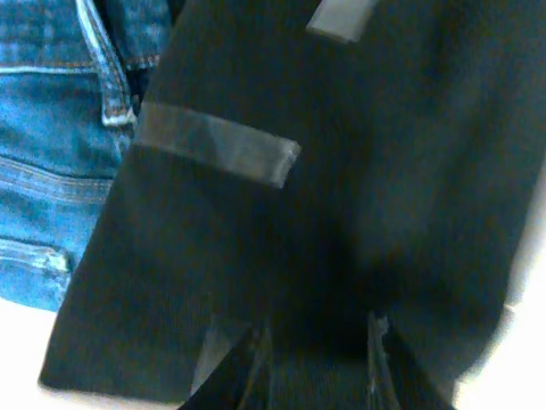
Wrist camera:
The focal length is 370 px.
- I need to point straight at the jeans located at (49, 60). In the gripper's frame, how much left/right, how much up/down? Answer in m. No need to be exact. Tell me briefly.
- Shift 0.10 m left and 0.06 m up.
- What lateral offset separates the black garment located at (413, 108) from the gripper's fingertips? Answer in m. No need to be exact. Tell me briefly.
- My estimate is 0.03 m right.
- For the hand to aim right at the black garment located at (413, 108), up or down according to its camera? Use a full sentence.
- It has to go up to point at the black garment located at (413, 108).
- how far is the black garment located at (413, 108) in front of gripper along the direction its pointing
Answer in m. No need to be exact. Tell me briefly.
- About 0.04 m, forward only.
